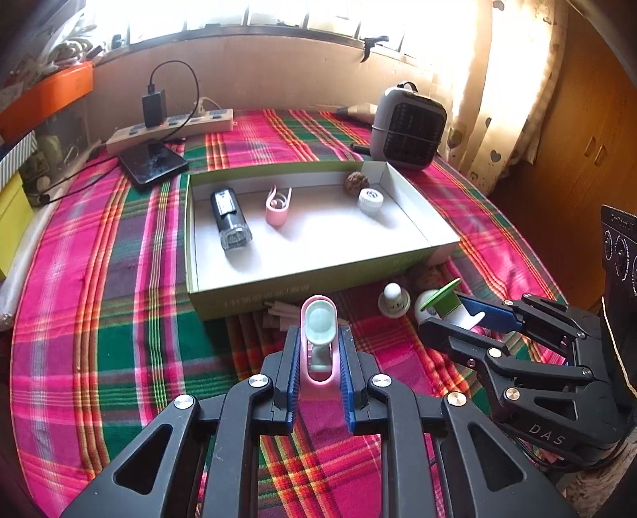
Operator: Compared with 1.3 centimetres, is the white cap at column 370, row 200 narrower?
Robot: Nope
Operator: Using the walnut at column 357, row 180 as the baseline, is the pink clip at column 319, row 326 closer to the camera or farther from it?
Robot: Closer
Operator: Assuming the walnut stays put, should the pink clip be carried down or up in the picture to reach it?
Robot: Up
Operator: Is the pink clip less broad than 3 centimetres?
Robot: Yep
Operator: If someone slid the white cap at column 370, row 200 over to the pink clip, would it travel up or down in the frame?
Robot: Down
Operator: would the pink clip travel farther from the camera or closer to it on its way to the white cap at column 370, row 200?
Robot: Farther
